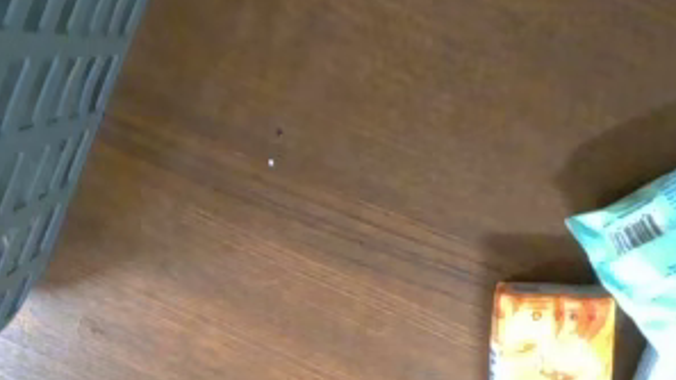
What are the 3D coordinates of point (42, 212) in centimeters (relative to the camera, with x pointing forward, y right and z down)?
(34.9, -13.8, 1.0)

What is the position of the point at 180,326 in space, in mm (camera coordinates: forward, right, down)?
(395, -82, 71)

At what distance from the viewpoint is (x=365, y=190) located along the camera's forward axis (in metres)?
0.372

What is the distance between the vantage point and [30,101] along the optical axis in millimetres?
279

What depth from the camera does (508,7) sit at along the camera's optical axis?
35.1cm

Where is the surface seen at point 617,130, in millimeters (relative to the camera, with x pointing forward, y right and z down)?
(352, 136, -29)

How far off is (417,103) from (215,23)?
0.359ft

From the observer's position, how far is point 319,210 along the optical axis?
0.377 m

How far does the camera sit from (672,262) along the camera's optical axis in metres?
0.324

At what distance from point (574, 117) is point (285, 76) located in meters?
0.143

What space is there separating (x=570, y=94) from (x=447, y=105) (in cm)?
5.9

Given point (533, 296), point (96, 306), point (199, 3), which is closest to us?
point (533, 296)

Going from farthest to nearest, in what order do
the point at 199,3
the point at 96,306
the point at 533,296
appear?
the point at 96,306 → the point at 199,3 → the point at 533,296

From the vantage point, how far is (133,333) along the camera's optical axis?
0.399 m

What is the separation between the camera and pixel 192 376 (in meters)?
0.397

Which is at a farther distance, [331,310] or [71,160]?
[331,310]

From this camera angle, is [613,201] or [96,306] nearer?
[613,201]

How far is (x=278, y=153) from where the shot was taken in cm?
37.6

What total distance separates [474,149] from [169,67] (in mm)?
159

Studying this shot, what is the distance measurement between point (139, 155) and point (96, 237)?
5.0 centimetres

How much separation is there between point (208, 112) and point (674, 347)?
0.249m

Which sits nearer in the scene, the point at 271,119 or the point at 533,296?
the point at 533,296

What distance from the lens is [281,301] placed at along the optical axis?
1.265ft
